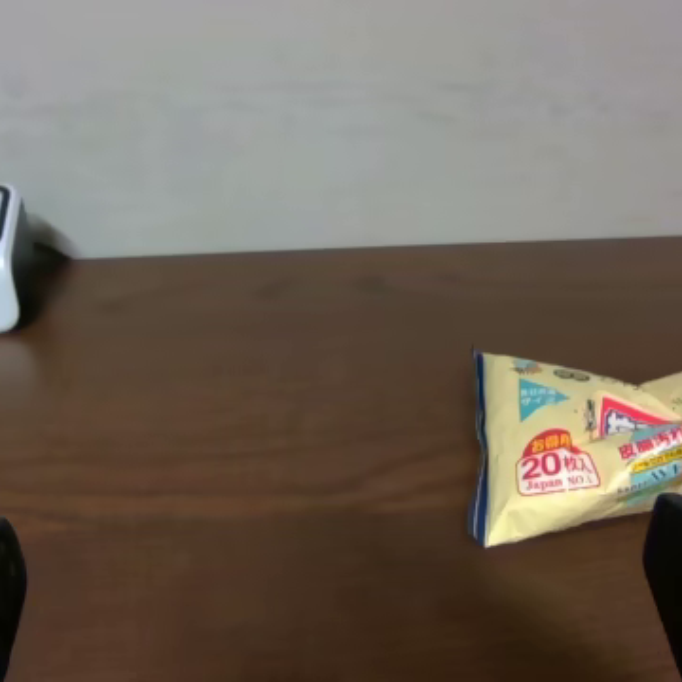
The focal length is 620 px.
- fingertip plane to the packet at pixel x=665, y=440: 0.17 m.
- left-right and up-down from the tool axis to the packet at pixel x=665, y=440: 0.16 m right, then 0.09 m down.
